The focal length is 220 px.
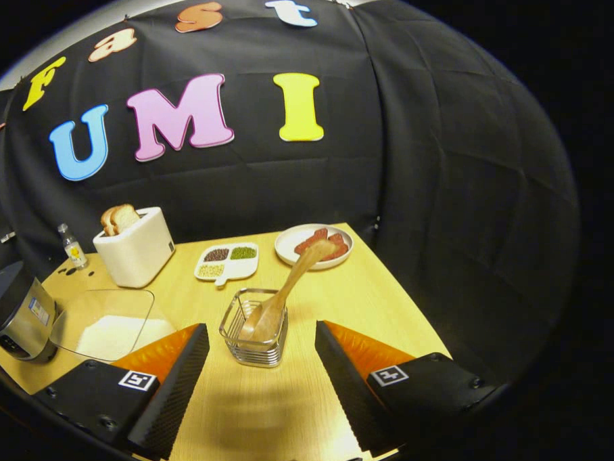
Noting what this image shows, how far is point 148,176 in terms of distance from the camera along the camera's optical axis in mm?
588

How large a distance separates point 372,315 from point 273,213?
0.576 meters

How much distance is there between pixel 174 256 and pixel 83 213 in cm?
50.8

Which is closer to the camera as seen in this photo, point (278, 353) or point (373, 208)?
point (278, 353)

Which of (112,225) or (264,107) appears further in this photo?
(264,107)

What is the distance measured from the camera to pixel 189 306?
38.2 cm

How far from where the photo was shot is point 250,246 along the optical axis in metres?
0.602

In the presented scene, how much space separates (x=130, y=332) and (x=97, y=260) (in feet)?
1.740

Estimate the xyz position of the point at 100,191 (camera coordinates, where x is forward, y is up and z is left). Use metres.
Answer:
(0.523, 0.175, 0.761)

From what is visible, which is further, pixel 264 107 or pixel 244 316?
pixel 264 107

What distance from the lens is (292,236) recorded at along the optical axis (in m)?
0.645

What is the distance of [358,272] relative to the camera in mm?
483

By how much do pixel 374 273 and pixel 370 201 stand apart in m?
0.564

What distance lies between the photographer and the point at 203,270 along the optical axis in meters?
0.496

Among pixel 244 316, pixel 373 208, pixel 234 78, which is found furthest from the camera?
pixel 373 208

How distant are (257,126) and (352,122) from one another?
0.390 meters

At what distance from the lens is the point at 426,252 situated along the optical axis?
0.779 m

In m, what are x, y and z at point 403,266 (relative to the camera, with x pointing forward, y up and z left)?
(0.898, -0.176, -0.442)

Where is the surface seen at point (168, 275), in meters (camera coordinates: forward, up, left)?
(0.483, -0.139, 0.366)

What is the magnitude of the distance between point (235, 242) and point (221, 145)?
14.91 inches

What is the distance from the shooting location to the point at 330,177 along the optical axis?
842 mm

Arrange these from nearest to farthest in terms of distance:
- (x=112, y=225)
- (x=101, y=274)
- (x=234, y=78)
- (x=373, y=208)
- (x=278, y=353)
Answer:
1. (x=278, y=353)
2. (x=112, y=225)
3. (x=101, y=274)
4. (x=234, y=78)
5. (x=373, y=208)

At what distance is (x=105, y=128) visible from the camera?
442mm
